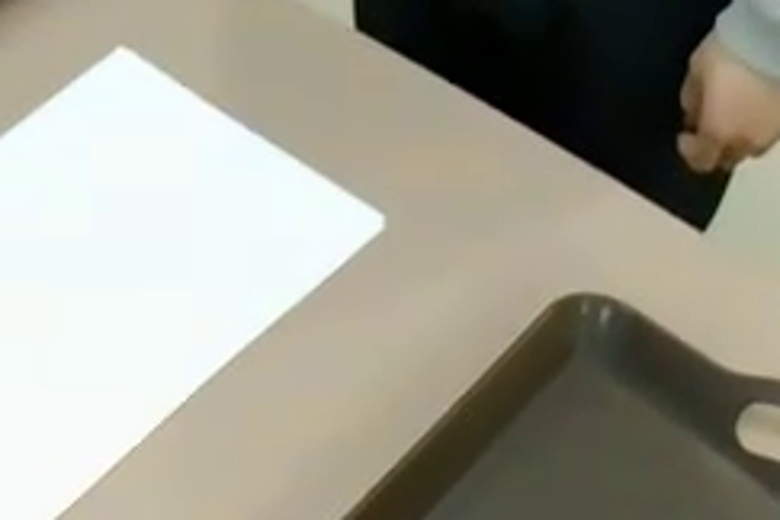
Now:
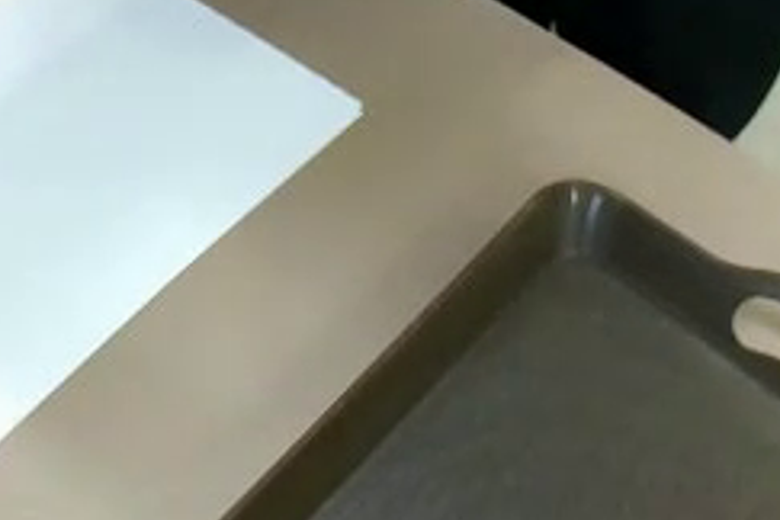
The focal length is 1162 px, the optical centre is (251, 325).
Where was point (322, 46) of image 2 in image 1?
[346, 163]
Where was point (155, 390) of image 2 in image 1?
[185, 490]
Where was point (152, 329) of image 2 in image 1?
[182, 432]
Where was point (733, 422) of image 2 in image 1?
out of view
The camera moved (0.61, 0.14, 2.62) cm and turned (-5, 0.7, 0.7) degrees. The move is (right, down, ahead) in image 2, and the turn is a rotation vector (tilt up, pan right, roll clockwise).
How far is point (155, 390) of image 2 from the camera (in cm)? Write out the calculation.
Same point in image 1: (185, 490)
Lens distortion: small
With the camera's turn undone = (185, 490) rotated by (5, -0.7, -0.7) degrees = (173, 389)
Disparity in x = 173 - 155 = 18 px
Pixels from centre = 173 - 251 = -78 px
Depth = (focal length * move right - pixels from centre * move ahead) / disparity = (1162 * 0.61 - (-78) * 2.62) / 18 = (708.82 - (-204.36)) / 18 = 913.18 / 18 = 50.7 cm
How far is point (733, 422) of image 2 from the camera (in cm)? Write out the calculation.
Same point in image 1: out of view, so can't triangulate
Depth by eye: about 46.9 cm
